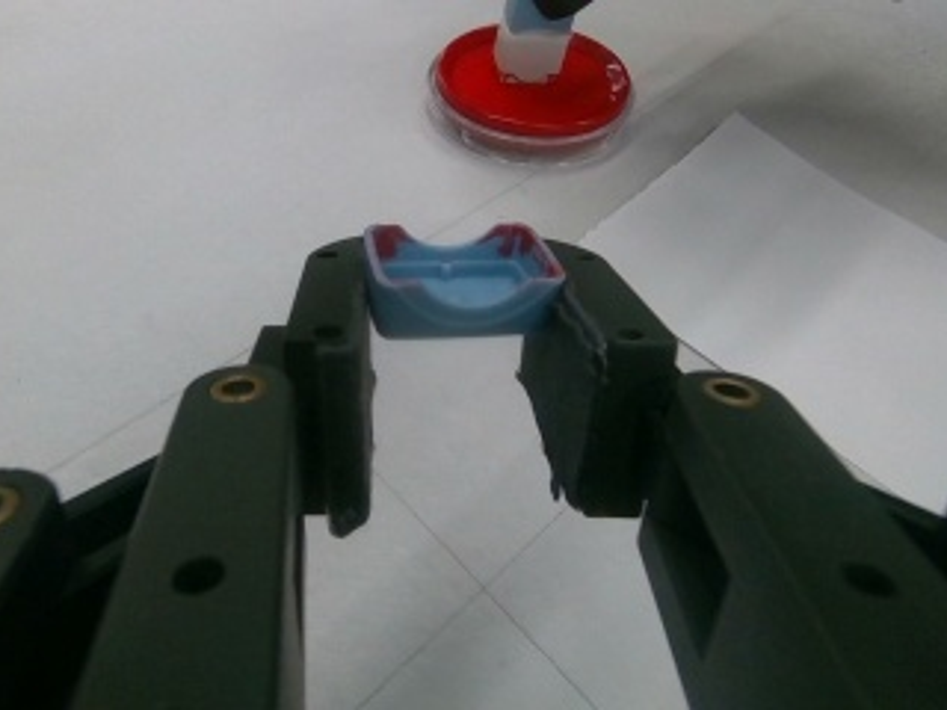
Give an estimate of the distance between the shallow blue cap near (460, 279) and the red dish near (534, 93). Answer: 173 mm
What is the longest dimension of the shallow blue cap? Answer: 30 mm
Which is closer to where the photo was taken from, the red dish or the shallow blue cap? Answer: the shallow blue cap
